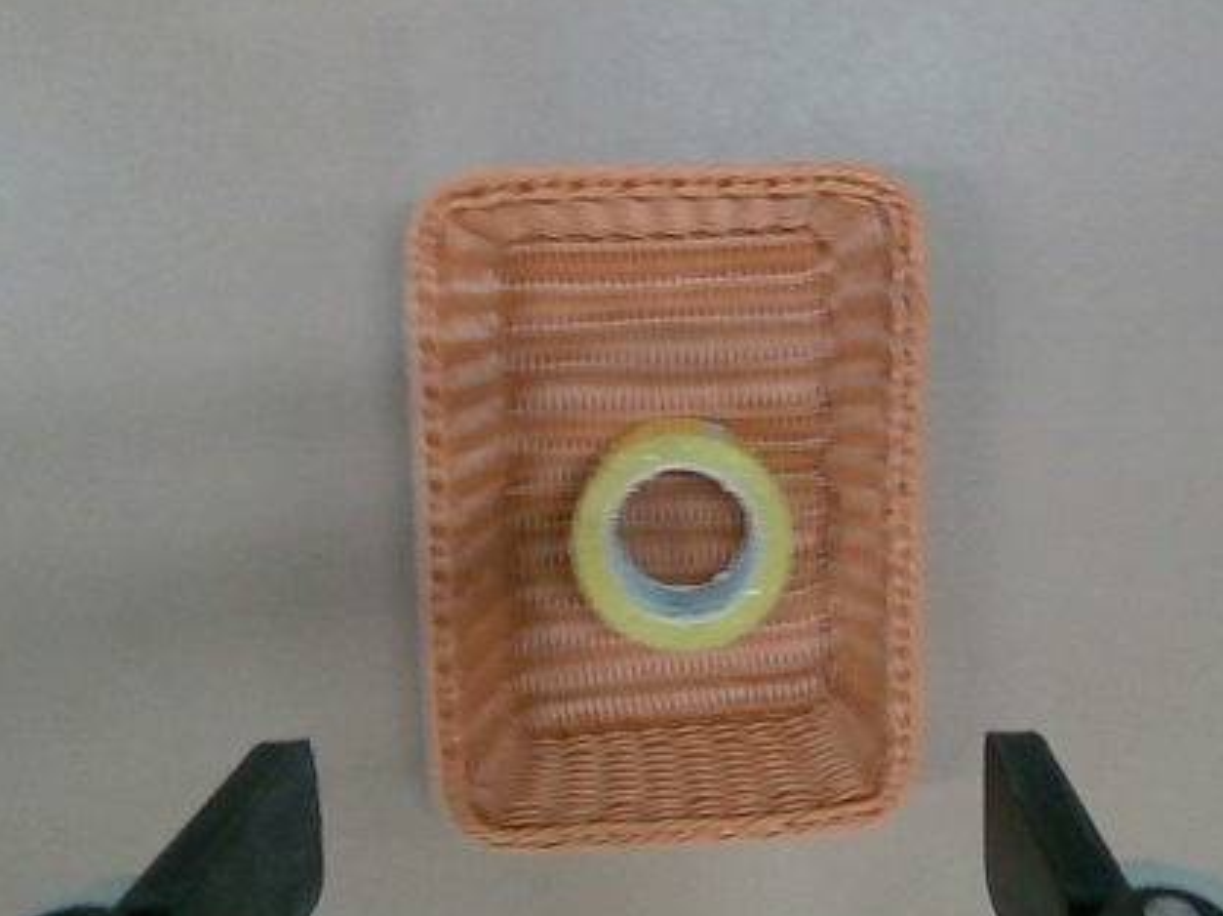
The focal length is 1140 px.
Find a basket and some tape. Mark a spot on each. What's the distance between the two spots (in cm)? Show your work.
Basket: at (586, 302), depth ~ 59.2 cm
Tape: at (665, 616), depth ~ 57.9 cm
Difference across the image ~ 16.6 cm
Depth difference = 59.2 - 57.9 = 1.3 cm
Total distance = sqrt(difference across the image**2 + depth difference**2) = sqrt(16.6**2 + 1.3**2) = 16.7 cm
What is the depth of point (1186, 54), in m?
0.596
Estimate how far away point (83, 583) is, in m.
0.601
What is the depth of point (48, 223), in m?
0.575
